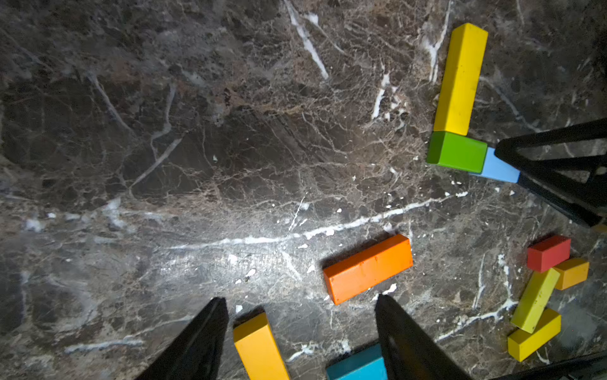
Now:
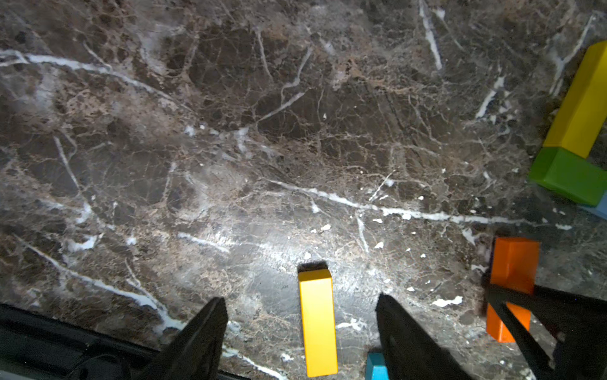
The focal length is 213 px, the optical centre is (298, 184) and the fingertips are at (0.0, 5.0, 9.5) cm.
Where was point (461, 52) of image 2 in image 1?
[344, 56]
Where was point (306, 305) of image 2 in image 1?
[246, 360]
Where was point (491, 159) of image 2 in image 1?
[393, 154]
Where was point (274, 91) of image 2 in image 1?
[141, 145]
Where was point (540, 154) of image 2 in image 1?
[432, 138]
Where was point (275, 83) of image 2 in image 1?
[139, 136]
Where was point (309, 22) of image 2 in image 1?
[161, 54]
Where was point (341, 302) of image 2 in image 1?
[287, 336]
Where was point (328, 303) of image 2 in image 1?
[270, 347]
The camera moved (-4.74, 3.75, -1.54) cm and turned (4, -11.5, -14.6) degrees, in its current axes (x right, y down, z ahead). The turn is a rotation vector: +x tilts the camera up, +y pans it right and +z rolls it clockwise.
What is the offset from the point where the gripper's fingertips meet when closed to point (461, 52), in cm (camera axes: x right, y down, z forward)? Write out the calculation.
Same point in image 1: (344, 56)
Lens distortion: small, but non-square pixels can throw off triangulation
Depth by eye ≈ 18.5 cm
Right of the camera ≈ 14.2 cm
Down from the camera ≈ -10.8 cm
From the fingertips = (right, down, depth) - fingertips = (14.2, -10.8, 18.5) - (0.0, 5.0, 9.5) = (14.2, -15.8, 9.0) cm
Between the fingers? no
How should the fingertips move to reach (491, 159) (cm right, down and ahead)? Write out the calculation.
Same point in image 1: (393, 154)
Lens distortion: small
With the camera's turn undone = (393, 154) rotated by (-4, 11.5, 14.6) degrees = (453, 200)
Parallax in y = 200 - 159 = 41 px
Pixels from centre = 200 - 184 = 16 px
Depth = (focal length * move down - pixels from centre * move ahead) / parallax = (213 * 3.75 - 16 * (-1.54)) / 41 = (798.75 - (-24.64)) / 41 = 823.39 / 41 = 20.1 cm
Right of the camera ≈ 18.2 cm
Down from the camera ≈ -2.2 cm
From the fingertips = (right, down, depth) - fingertips = (18.2, -2.2, 20.1) - (0.0, 5.0, 9.5) = (18.2, -7.2, 10.6) cm
Between the fingers? no
